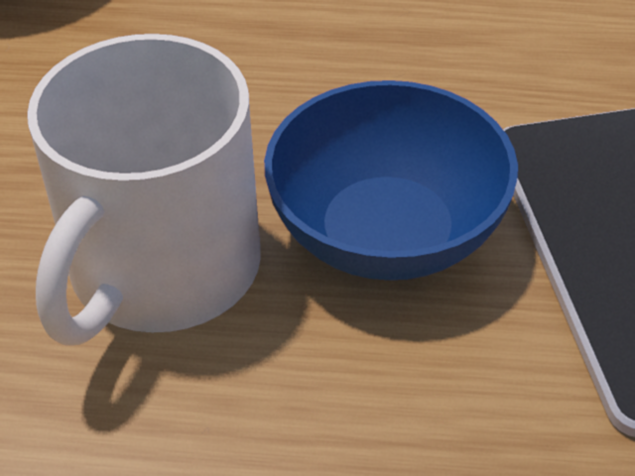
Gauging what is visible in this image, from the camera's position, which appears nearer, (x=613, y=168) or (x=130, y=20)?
(x=613, y=168)

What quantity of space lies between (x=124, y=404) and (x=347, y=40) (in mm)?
226

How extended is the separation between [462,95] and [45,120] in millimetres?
201

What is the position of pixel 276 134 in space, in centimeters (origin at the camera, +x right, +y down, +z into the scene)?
(-1.6, -4.1, 46.0)

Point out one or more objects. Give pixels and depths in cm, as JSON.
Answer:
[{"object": "bowl", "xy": [390, 178], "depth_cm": 49.0}]

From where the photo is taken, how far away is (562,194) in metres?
0.476

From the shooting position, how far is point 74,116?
43.8 cm

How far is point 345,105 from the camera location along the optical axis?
1.580 feet

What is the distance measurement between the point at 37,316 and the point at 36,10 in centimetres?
19.8

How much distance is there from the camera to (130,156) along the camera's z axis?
47.1 centimetres

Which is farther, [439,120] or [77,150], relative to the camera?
[439,120]

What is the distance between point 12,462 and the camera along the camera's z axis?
404 millimetres

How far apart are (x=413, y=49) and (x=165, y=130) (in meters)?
0.147

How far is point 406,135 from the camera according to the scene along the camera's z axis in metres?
0.489

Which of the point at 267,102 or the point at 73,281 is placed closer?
the point at 73,281

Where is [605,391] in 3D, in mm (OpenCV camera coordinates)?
(102, 54, 412)

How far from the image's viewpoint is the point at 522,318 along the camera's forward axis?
0.443 metres

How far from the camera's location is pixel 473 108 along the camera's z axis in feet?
1.536
